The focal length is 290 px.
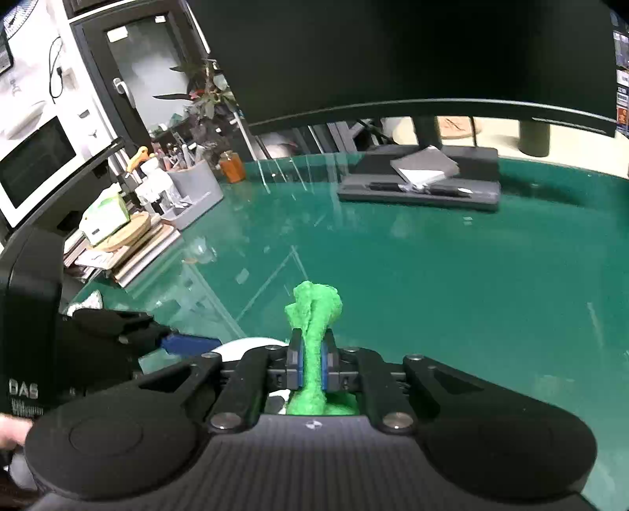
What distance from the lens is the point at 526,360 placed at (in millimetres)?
163

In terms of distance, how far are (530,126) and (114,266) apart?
0.800 metres

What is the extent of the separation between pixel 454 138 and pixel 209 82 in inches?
22.90

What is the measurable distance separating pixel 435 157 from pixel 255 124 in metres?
0.282

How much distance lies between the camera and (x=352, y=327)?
241 millimetres

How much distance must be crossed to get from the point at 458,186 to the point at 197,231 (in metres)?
0.412

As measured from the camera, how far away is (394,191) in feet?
1.158

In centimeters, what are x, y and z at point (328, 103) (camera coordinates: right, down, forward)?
(2.0, -21.5, 34.1)

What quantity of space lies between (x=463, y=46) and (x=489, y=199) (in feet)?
0.573

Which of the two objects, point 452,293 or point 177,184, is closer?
point 452,293

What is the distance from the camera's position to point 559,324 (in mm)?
168

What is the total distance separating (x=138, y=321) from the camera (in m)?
0.188

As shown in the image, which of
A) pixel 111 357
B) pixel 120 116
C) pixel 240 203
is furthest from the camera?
pixel 120 116

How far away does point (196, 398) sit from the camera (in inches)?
2.57

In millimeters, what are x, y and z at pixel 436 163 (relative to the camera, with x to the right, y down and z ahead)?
(167, -141, 354)

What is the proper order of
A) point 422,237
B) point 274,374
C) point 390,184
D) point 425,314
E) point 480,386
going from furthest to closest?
1. point 390,184
2. point 422,237
3. point 425,314
4. point 274,374
5. point 480,386

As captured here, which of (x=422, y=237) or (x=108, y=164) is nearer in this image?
(x=422, y=237)

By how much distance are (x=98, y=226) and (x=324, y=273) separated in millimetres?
440

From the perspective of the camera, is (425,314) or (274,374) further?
(425,314)

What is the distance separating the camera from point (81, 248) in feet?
2.125

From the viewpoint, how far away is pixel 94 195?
88.9 centimetres

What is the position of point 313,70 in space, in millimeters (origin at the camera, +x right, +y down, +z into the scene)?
(1, -250, 311)

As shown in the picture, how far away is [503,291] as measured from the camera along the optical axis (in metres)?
0.212
